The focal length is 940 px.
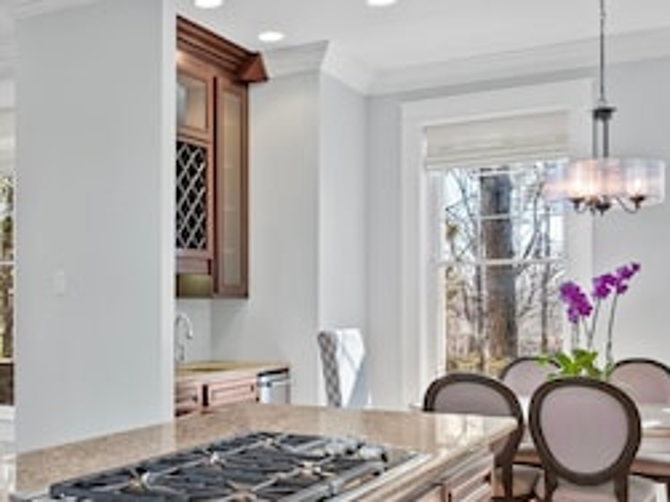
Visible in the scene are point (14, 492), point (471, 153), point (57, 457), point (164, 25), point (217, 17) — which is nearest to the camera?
point (14, 492)

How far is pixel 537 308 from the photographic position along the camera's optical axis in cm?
612

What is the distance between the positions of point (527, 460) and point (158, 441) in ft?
8.02

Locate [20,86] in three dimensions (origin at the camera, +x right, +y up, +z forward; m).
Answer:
(-1.56, 0.82, 4.50)

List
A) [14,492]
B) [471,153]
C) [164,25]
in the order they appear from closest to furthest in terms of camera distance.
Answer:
[14,492] < [164,25] < [471,153]

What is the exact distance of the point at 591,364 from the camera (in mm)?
4480

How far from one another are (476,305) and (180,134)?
2374 millimetres

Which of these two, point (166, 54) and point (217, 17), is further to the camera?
point (217, 17)

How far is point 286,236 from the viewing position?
5.79 meters

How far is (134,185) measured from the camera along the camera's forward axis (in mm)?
4236

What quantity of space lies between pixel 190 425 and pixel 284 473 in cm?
88

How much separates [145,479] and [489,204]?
4.70m

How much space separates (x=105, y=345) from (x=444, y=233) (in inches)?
112

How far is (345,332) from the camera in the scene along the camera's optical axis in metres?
5.83

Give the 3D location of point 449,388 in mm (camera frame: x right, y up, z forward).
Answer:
(495, -619, 4332)

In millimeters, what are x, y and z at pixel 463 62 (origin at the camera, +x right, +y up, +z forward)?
(774, 1183, 6212)

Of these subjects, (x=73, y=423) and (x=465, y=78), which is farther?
(x=465, y=78)

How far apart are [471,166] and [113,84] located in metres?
2.75

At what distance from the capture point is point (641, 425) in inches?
161

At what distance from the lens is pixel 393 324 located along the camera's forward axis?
250 inches

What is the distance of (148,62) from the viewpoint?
13.8ft

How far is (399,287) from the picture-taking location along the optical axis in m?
6.38

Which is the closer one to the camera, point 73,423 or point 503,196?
point 73,423
